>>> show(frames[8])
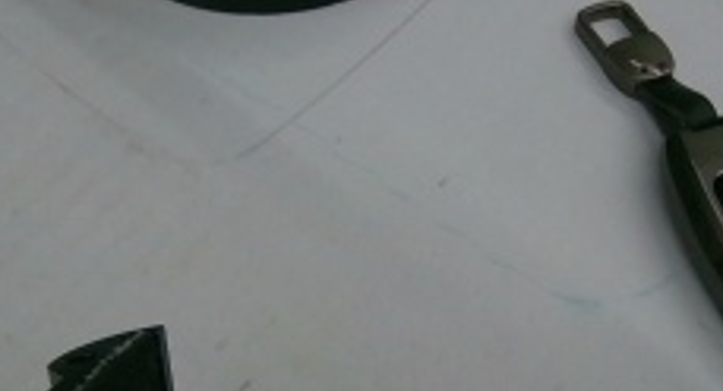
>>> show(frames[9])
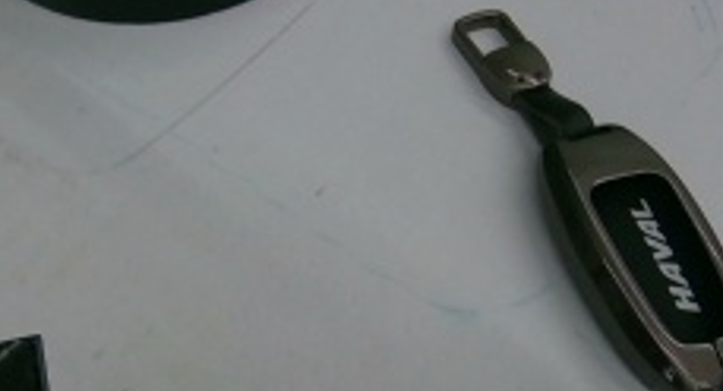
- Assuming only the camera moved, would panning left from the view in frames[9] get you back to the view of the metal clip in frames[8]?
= yes
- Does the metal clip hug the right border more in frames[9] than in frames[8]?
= no
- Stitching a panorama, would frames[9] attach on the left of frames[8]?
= no
